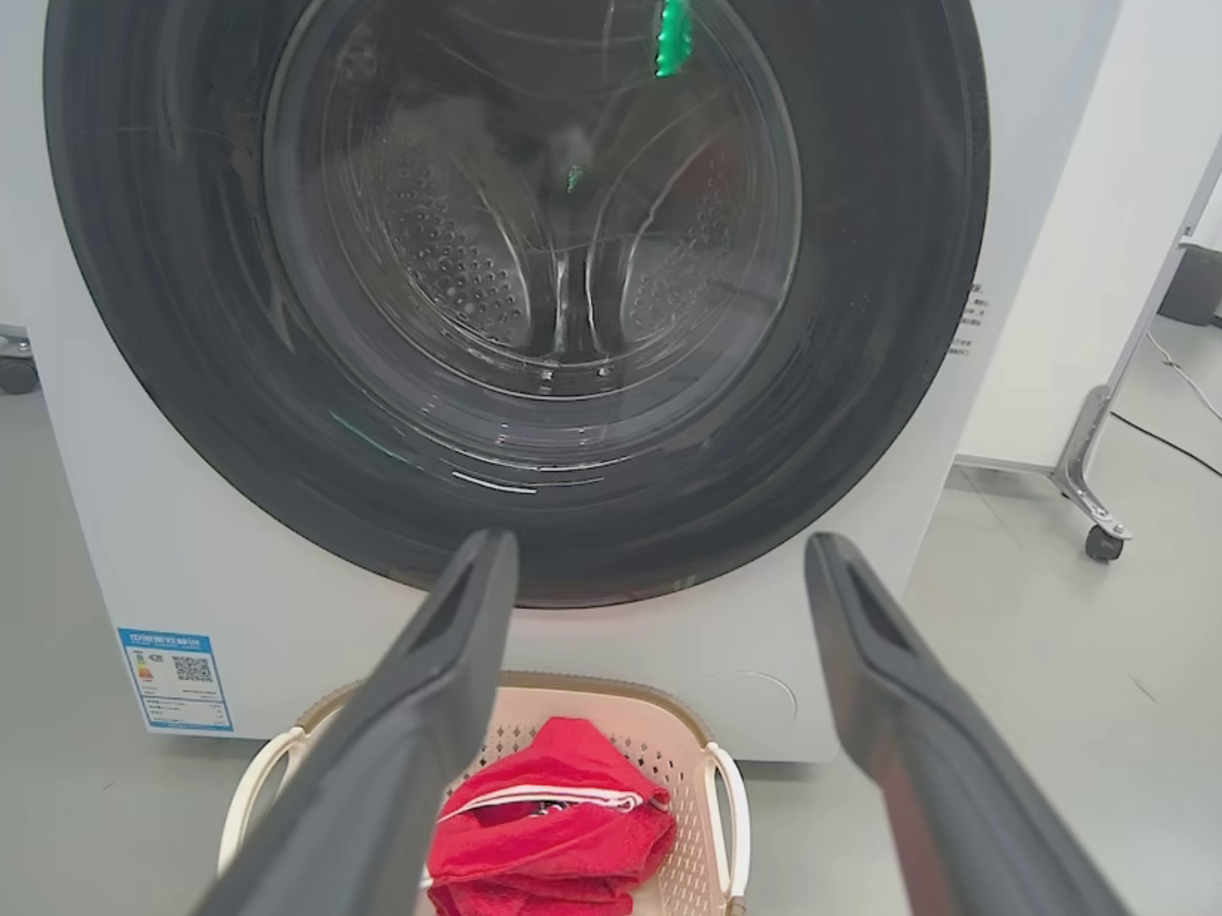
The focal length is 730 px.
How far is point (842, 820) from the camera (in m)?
0.625
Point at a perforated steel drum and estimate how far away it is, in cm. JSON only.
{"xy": [420, 267], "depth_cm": 45.3}
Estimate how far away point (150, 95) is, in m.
0.344
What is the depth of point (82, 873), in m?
0.436
